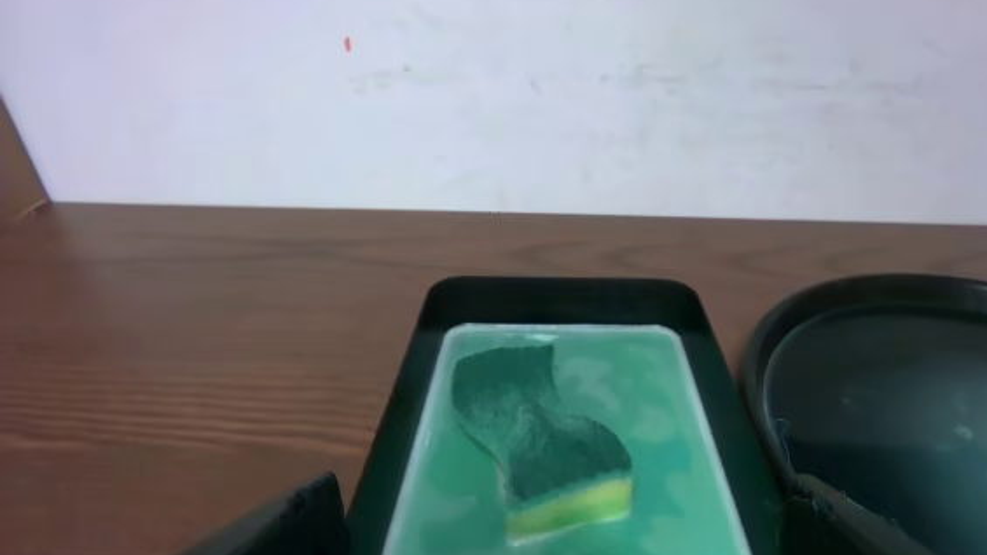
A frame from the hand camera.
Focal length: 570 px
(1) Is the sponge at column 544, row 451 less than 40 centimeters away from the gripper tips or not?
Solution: yes
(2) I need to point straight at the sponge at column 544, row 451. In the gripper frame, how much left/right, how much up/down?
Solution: left by 0.9 centimeters / down by 11.7 centimeters
